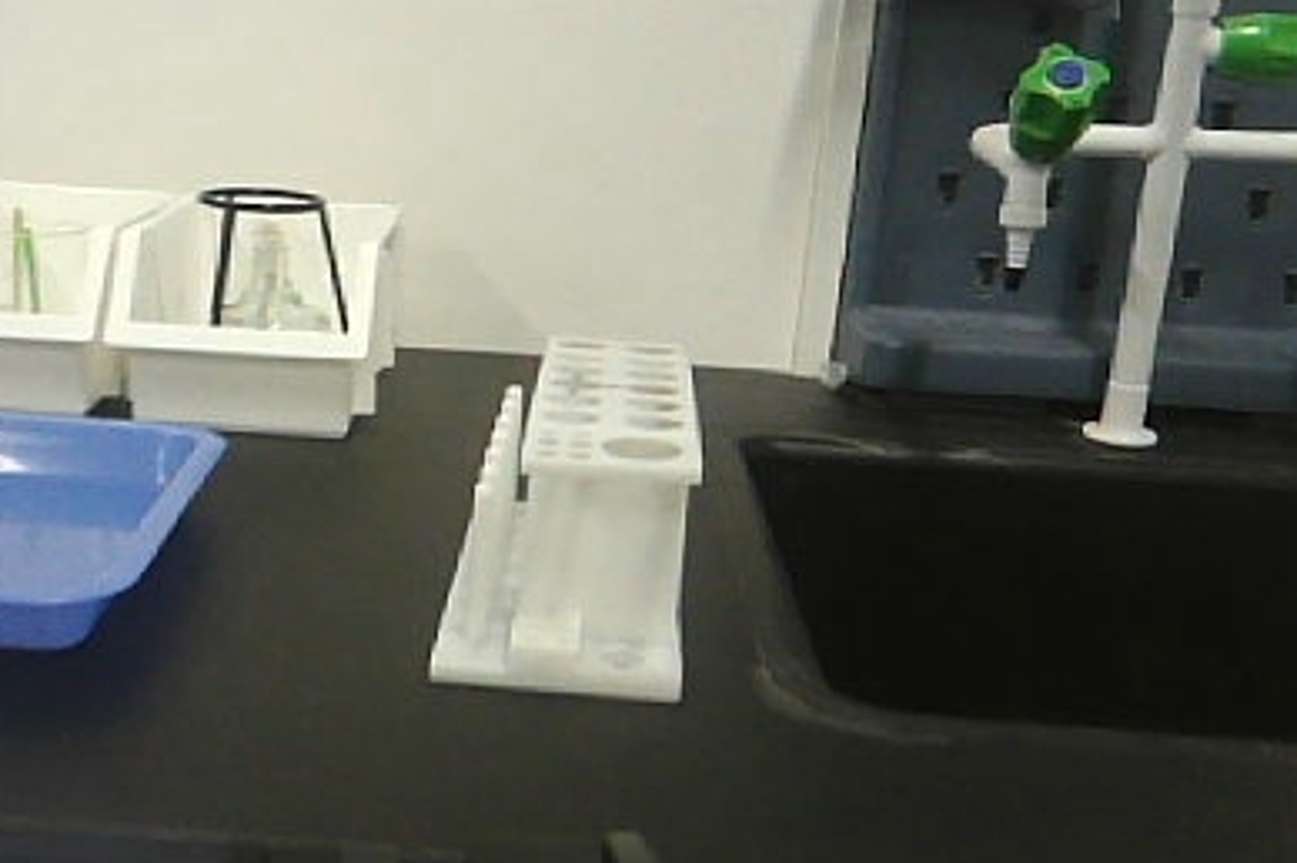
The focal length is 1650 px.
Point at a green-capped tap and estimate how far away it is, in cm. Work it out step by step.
Pixel: (1057, 88)
Endpoints: (1014, 87), (1089, 125)
Size in the image = √((1089 - 1014)² + (125 - 87)²) = 84 px
Physical size ≈ 4.1 cm
Depth = focal length · physical size / size in the image = 1650 · 4.1 / 84 = 80.5 cm
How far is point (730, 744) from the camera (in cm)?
61.7
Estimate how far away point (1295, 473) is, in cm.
100.3
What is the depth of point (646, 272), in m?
1.209
